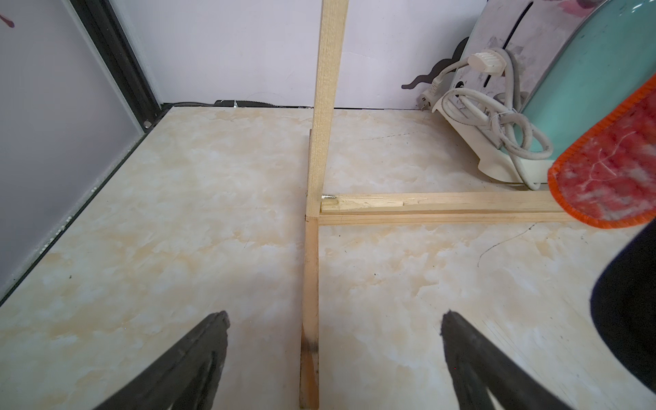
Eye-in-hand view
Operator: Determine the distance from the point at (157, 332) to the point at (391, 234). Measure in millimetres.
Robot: Approximately 203 mm.
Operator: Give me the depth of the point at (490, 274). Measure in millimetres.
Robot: Approximately 209 mm.
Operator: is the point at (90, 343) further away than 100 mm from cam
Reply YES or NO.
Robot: YES.
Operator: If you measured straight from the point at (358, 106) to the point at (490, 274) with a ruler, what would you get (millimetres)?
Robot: Approximately 340 mm.
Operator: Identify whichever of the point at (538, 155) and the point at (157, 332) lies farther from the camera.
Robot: The point at (538, 155).
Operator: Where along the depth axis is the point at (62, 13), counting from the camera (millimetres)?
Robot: Approximately 278 mm.
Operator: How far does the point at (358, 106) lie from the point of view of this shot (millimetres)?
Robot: Approximately 442 mm.
